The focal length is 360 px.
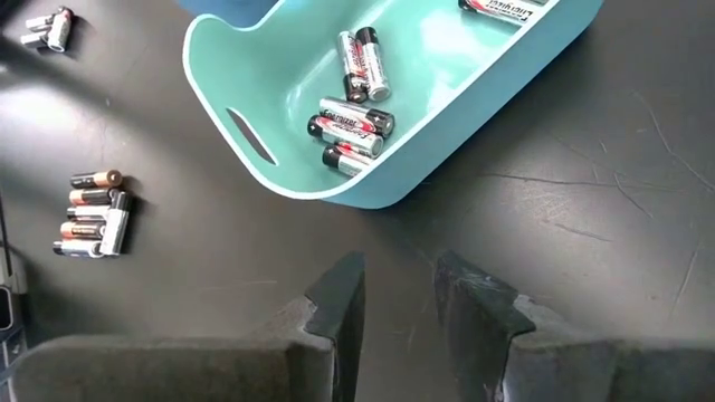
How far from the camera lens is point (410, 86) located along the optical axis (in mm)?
224

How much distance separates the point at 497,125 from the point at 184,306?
235 millimetres

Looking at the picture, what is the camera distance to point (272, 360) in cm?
3.6

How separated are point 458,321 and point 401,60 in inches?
7.49

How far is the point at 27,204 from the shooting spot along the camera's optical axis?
1.178 feet

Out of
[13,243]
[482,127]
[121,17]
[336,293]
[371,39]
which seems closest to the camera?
[336,293]

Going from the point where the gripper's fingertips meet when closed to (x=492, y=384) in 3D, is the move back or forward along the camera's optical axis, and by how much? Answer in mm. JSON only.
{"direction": "back", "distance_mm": 44}

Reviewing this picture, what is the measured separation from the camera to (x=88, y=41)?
396 mm

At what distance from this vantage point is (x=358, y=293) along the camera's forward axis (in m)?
0.082

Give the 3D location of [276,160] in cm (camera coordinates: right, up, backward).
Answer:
(-4.3, 2.3, -18.5)

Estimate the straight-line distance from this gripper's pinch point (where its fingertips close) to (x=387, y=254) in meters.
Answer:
0.099

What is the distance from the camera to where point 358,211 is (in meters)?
0.221

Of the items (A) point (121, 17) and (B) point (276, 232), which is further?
(A) point (121, 17)

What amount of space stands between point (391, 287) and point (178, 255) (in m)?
0.164

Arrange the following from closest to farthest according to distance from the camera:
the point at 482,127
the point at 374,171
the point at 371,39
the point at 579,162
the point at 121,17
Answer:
the point at 374,171, the point at 579,162, the point at 482,127, the point at 371,39, the point at 121,17

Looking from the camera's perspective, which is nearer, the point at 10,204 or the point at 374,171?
the point at 374,171

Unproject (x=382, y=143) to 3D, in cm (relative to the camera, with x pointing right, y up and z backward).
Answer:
(1.3, 3.7, -21.7)

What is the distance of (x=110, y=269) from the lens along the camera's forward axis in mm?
289

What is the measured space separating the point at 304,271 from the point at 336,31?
0.161 m

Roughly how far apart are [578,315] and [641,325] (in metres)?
0.024

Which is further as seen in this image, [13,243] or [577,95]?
[13,243]

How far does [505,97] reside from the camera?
0.599 ft

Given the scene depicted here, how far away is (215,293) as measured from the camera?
9.63 inches

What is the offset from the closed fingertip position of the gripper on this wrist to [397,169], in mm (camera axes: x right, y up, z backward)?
(5, 34, -44)

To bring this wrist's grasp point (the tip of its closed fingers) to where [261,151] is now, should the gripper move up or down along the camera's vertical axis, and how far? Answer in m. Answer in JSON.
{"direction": "up", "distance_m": 0.045}

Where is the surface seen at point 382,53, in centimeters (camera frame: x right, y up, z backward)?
(1.4, 10.0, -23.8)

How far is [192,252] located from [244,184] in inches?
2.44
